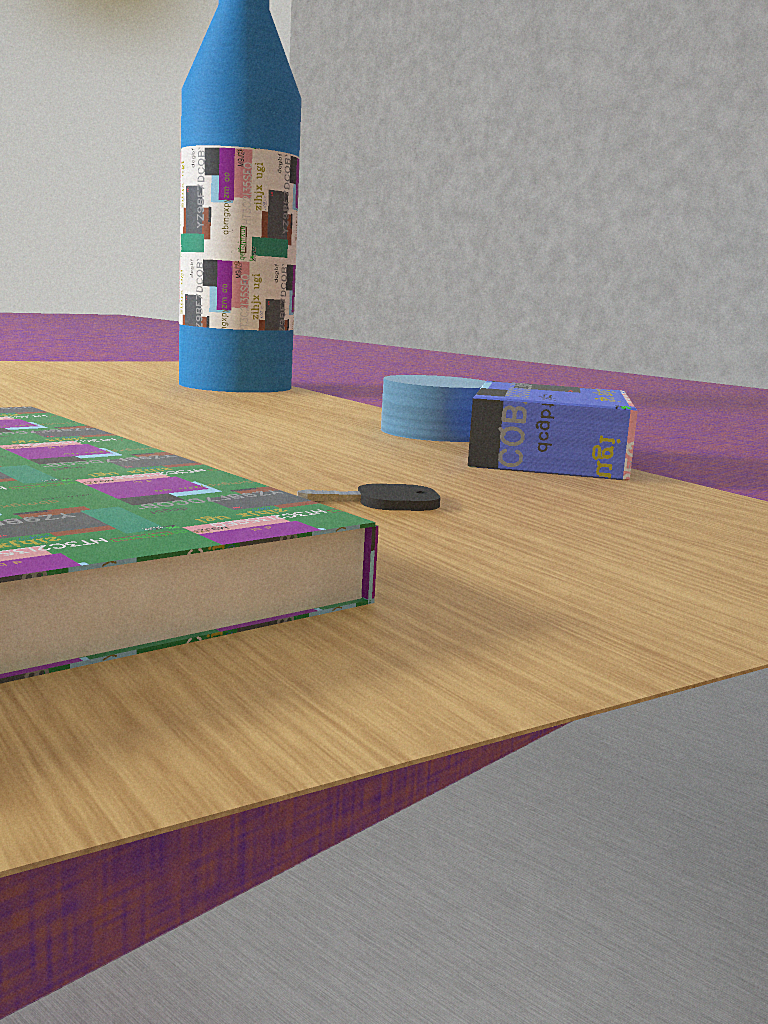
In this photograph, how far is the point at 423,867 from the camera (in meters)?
1.40

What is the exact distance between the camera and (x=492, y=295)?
457.1cm

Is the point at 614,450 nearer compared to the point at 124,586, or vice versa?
the point at 124,586

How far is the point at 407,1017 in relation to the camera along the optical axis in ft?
3.65

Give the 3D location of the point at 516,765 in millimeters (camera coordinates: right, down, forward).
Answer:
(230, 440, 1716)

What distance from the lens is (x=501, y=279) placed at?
4.52 meters

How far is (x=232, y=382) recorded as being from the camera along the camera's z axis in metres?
0.64

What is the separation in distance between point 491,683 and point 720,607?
85mm

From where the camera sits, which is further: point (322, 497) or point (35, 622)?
point (322, 497)

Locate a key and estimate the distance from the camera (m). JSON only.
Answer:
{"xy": [382, 496], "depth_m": 0.337}

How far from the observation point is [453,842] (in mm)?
1467

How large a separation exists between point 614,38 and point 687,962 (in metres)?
3.68

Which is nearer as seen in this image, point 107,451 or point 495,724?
point 495,724

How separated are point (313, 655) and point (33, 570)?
0.06 m

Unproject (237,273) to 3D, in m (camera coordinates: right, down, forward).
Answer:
(-0.092, -0.150, 0.621)

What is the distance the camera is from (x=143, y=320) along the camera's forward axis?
4.779 feet

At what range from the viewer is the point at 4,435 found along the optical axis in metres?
0.32

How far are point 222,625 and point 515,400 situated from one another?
23.0 cm
